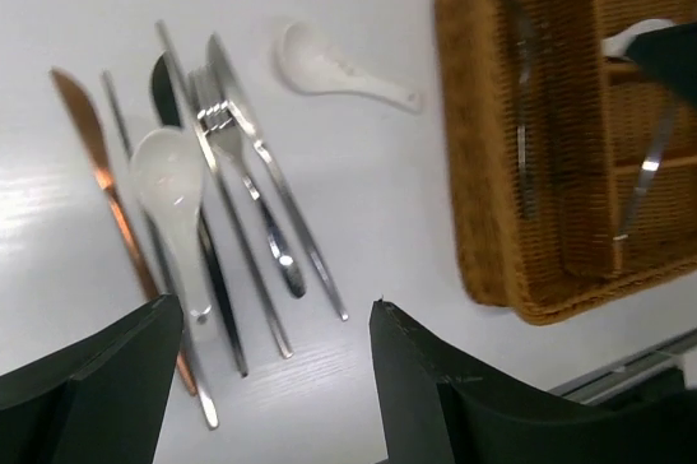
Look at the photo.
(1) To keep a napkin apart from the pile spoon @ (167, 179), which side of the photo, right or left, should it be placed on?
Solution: Right.
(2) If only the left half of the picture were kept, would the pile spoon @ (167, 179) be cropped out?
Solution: No.
